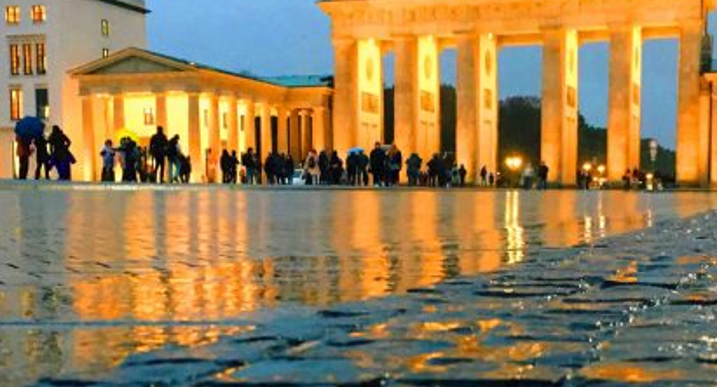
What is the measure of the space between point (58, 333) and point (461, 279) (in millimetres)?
1769

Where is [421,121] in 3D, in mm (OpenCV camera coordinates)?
(3803, -4373, 55525)

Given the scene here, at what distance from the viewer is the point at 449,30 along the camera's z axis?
52.7 m

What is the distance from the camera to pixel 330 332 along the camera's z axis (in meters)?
2.47

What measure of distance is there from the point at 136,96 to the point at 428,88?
18564 millimetres

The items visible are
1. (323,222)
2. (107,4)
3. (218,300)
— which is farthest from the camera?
(107,4)

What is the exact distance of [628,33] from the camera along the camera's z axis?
49661 millimetres

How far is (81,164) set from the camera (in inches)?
2384

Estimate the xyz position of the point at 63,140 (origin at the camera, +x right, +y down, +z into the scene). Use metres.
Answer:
(-8.75, -1.59, 27.80)

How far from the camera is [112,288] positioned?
401 cm

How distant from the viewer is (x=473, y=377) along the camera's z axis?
1780 mm

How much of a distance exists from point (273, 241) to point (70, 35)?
60.1 m

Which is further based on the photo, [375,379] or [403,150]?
[403,150]

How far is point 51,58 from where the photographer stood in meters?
62.3

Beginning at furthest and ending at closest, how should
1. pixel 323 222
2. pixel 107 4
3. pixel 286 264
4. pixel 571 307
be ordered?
pixel 107 4 → pixel 323 222 → pixel 286 264 → pixel 571 307

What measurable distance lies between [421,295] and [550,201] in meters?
17.0

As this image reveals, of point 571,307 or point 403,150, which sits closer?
point 571,307

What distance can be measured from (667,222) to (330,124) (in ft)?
195

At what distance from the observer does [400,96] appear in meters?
54.4

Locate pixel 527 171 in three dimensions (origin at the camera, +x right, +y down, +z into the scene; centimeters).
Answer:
(881, -114, 4775)

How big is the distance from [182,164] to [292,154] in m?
28.1

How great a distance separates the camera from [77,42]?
64.1m

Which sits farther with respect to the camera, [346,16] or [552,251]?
[346,16]
